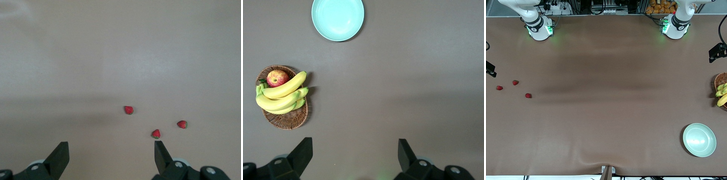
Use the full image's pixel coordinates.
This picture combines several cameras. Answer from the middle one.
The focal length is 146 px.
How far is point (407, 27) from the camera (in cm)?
56.1
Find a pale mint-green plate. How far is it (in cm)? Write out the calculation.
Location: (337, 18)
Edge pixels: (312, 20), (363, 20)
Span in the image = 363 - 312 = 51 px
True span ~ 19.2 cm
Depth = focal length * true span / span in the image = 146 * 19.2 / 51 = 55.0 cm
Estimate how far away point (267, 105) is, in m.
0.532
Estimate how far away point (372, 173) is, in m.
0.692
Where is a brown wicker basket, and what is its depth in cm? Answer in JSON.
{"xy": [284, 122], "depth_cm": 64.4}
